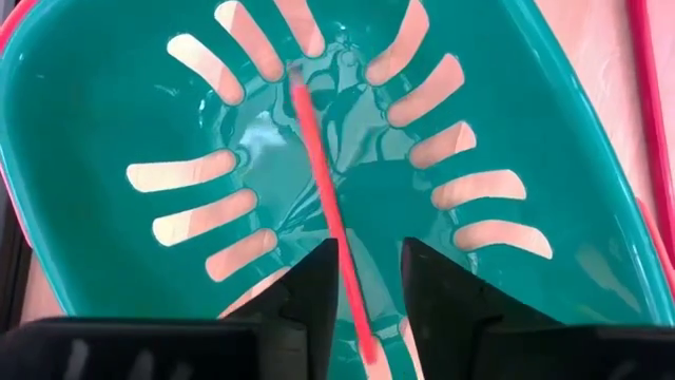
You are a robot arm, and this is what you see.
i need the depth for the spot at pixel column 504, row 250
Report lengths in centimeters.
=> The depth is 17.9 centimeters.
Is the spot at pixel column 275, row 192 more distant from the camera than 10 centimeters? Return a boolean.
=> true
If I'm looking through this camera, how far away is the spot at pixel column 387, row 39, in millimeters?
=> Depth: 181 millimeters.
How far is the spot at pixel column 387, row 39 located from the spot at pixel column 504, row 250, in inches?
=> Around 5.0 inches, point to point.
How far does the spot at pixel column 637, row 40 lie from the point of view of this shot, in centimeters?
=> Approximately 17.7 centimeters.
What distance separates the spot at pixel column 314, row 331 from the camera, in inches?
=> Somewhere near 2.4 inches.
